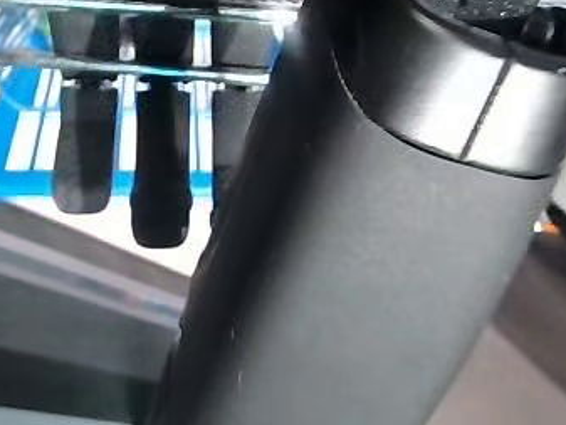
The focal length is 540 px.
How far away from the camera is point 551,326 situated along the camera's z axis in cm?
100.1

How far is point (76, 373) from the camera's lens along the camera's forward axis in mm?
947

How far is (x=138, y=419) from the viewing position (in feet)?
3.756

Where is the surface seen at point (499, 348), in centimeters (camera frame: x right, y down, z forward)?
(36.8, 22.9, 103.9)

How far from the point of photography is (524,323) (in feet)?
3.365

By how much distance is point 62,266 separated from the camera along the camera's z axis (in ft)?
2.571

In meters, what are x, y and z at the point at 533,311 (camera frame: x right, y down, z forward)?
(0.421, 0.163, 1.023)

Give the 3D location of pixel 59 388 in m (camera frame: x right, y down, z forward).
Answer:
(-0.392, 0.305, 0.960)

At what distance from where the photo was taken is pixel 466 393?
1.047 m

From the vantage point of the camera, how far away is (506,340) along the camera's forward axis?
1038 mm

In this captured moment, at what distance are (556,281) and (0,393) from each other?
37.49 inches

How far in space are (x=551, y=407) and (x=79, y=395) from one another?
78.9 centimetres

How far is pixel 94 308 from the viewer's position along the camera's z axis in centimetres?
84.4

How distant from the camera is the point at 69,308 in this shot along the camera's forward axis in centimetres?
81.9
